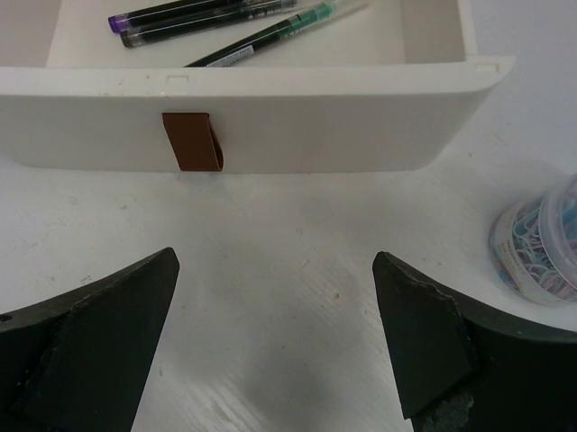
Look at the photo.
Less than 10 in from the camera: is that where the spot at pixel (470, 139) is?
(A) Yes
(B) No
A
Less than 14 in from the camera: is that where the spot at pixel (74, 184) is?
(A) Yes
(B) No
A
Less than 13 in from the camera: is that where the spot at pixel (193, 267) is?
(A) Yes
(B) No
A
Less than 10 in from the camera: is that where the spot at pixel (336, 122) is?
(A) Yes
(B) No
A
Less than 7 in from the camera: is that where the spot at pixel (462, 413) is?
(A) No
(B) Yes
B
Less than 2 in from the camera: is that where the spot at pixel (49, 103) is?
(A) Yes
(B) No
B
